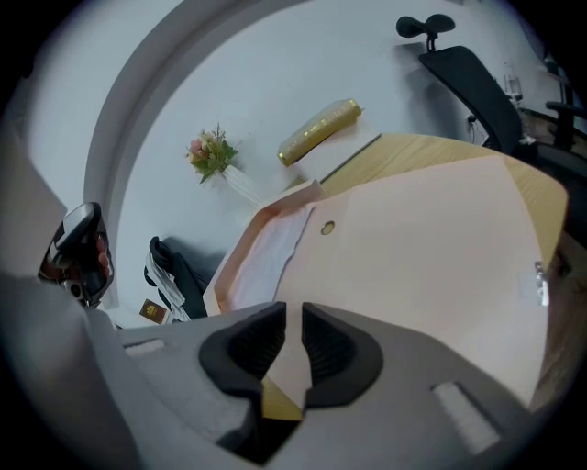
[INFO] farther of point (405, 218) and point (252, 203): Point (252, 203).
[INFO] sheet pixel: (266, 256)
[INFO] point (315, 106) vs point (228, 290) closest: Point (228, 290).
